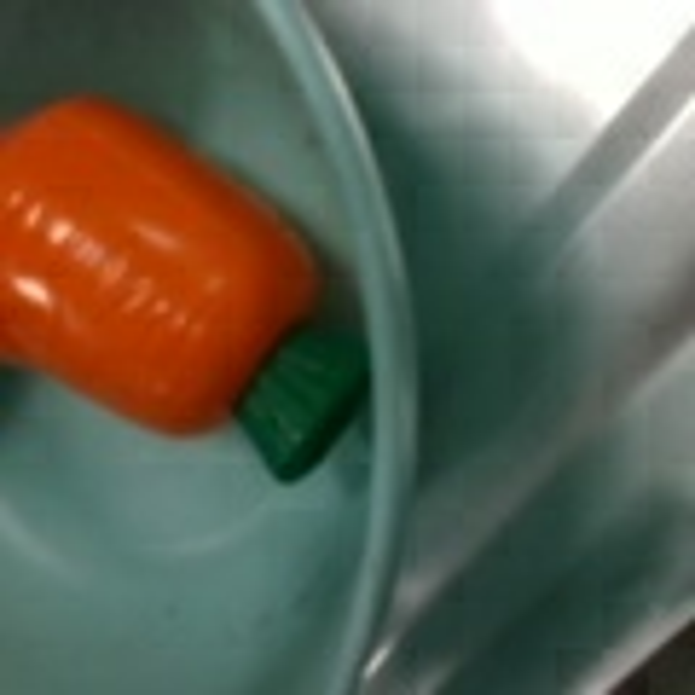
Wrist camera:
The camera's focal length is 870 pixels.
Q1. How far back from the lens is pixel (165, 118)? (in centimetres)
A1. 13 cm

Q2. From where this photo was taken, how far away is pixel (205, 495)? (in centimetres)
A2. 14 cm

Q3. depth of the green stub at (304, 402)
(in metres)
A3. 0.11 m

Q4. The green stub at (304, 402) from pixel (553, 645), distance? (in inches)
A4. 2 in

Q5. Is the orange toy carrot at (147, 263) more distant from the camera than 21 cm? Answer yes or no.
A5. no

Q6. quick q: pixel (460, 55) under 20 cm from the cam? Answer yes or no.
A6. yes

